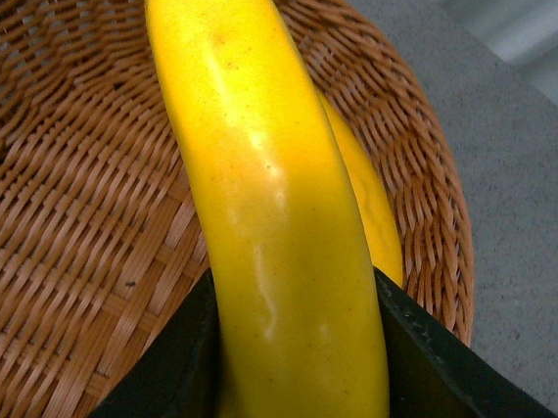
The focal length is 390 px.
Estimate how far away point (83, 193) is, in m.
0.187
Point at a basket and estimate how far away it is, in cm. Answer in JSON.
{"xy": [69, 249], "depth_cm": 17.7}
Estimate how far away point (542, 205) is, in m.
0.335
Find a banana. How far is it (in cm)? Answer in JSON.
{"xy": [304, 349], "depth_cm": 7.1}
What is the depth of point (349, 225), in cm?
8.0
